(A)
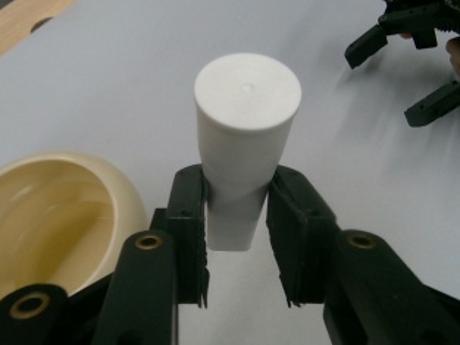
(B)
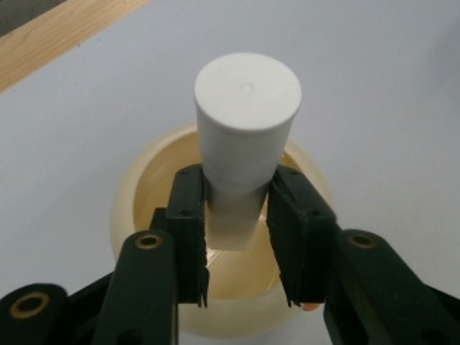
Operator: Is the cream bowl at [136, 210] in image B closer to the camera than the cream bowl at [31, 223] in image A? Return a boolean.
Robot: True
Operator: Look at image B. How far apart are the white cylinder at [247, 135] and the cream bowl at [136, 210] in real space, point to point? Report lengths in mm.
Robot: 84 mm.
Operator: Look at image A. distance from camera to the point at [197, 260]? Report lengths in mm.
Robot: 76 mm.
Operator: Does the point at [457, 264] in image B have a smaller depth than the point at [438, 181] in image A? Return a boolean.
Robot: True
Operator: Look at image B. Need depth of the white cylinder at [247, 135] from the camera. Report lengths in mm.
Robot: 70 mm.
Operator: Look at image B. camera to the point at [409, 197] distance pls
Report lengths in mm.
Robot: 257 mm.
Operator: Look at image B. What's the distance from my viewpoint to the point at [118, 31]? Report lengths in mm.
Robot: 319 mm.
